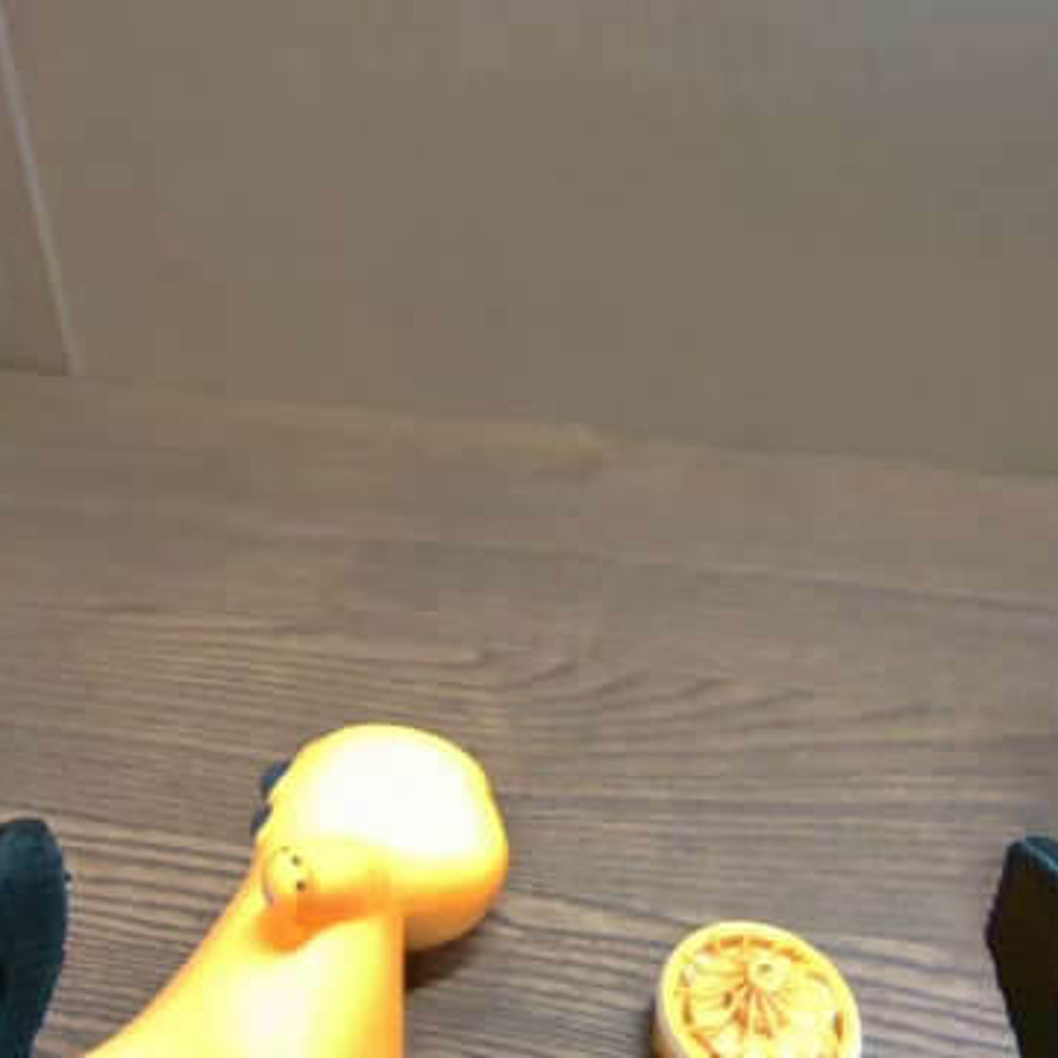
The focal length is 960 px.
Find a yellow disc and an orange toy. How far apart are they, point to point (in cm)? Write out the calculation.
Yellow disc: at (750, 988), depth ≈ 24.8 cm
Orange toy: at (377, 865), depth ≈ 23.1 cm
Offset in the image plane ≈ 10.2 cm
Depth offset = 24.8 − 23.1 = 1.7 cm
Total distance = √(offset in the image plane² + depth offset²) = √(10.2² + 1.7²) = 10.3 cm
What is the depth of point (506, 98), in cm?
52.6
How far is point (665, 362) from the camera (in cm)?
59.0
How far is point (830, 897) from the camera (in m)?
0.304
